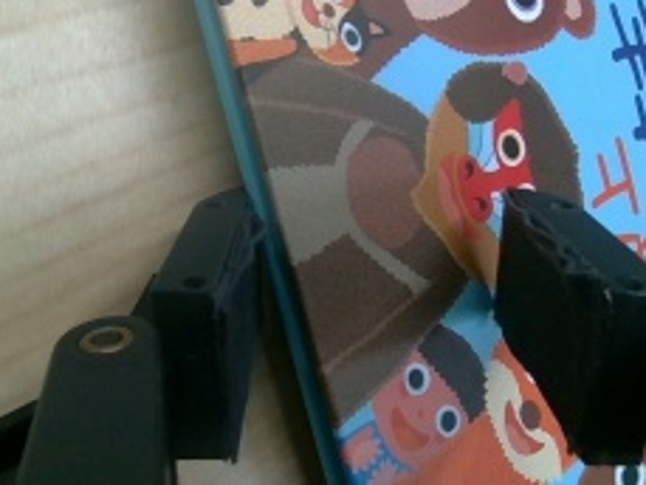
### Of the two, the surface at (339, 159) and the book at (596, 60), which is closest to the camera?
the surface at (339, 159)

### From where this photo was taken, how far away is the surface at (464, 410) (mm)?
104 millimetres

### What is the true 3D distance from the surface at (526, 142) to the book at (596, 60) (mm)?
33 millimetres

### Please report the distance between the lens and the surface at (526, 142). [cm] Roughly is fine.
12 centimetres

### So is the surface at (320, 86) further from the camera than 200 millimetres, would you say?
no

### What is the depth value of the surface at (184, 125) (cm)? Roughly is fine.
11 centimetres

